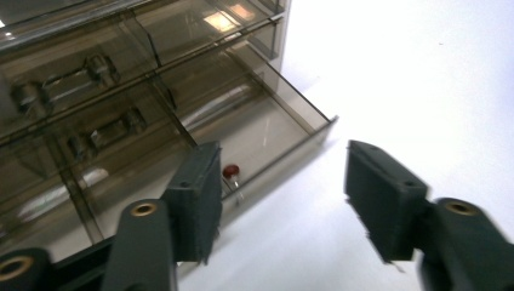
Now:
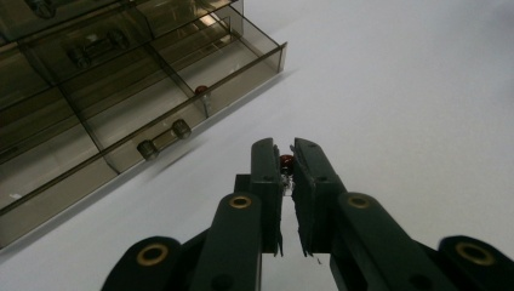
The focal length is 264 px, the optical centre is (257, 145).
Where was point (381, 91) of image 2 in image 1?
[443, 169]
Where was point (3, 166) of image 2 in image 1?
out of view
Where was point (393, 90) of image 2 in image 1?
[457, 168]
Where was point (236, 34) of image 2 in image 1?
[269, 90]
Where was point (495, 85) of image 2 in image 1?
out of view
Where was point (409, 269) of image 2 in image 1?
on the gripper
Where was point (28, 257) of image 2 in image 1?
out of view
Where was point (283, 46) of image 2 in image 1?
[332, 121]
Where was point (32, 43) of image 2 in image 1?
[20, 138]
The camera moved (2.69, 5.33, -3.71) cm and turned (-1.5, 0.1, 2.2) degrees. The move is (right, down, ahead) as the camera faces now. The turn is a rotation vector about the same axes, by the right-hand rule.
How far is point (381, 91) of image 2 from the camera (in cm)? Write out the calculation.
Same point in image 1: (443, 169)
Lens distortion: small
Without the rotation = (443, 169) rotated by (1.5, -0.1, -2.2) degrees = (443, 155)
Parallax in y = 155 - 91 = 64 px
Pixels from centre = 155 - 145 = 10 px
Depth = (focal length * move down - pixels from centre * move ahead) / parallax = (264 * 5.33 - 10 * (-3.71)) / 64 = (1407.12 - (-37.1)) / 64 = 1444.22 / 64 = 22.6 cm
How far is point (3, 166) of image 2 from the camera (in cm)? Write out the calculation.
Same point in image 1: out of view, so can't triangulate
Estimated depth ≈ 17.7 cm
